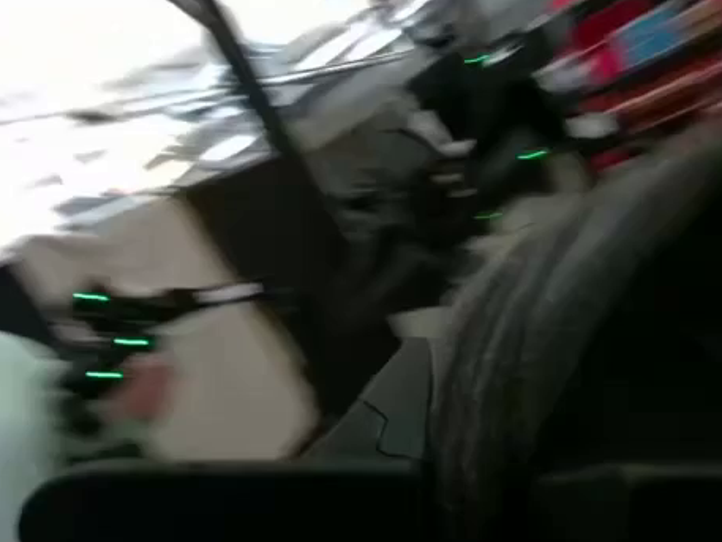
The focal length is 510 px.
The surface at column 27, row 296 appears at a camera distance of 2.06 metres.
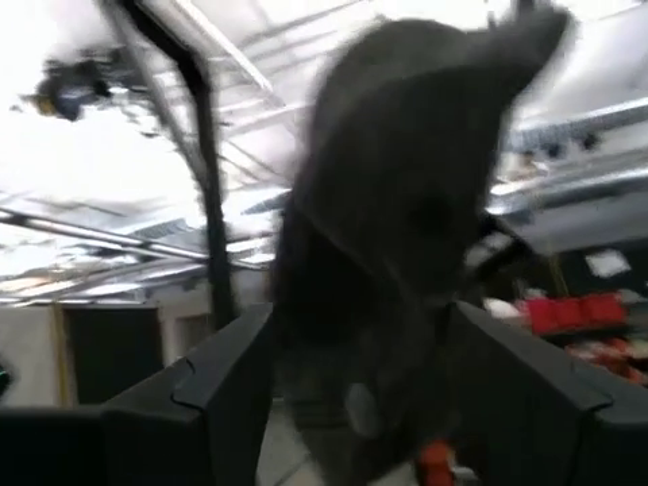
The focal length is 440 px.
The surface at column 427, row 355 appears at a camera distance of 0.14 metres.
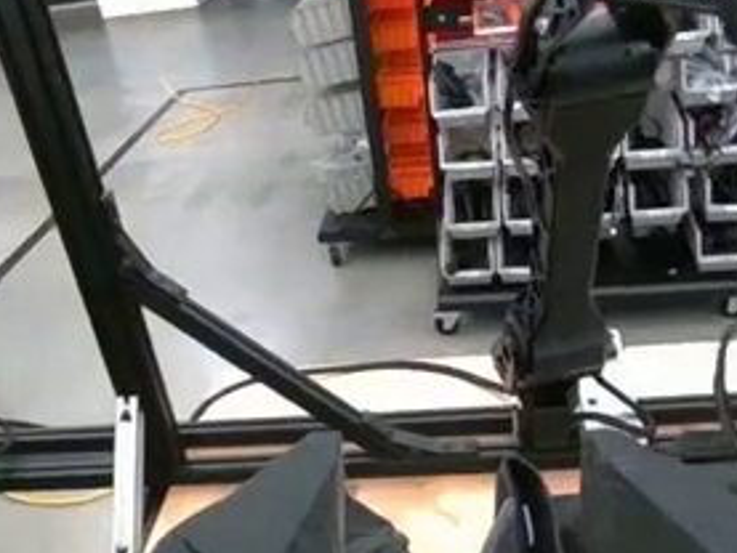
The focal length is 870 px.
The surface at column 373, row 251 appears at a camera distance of 3.05 metres.
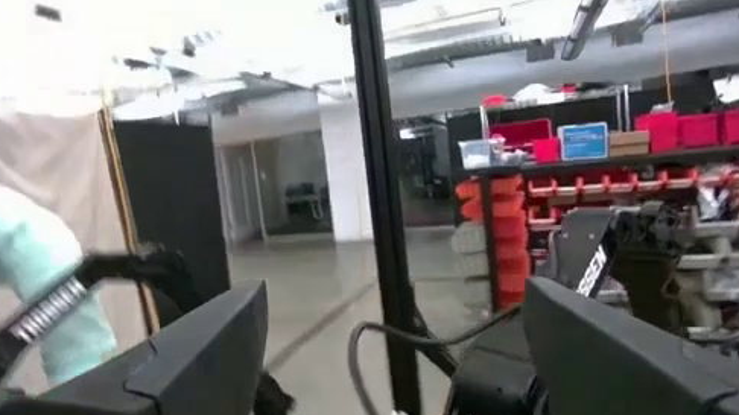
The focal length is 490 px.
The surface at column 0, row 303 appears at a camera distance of 1.78 metres.
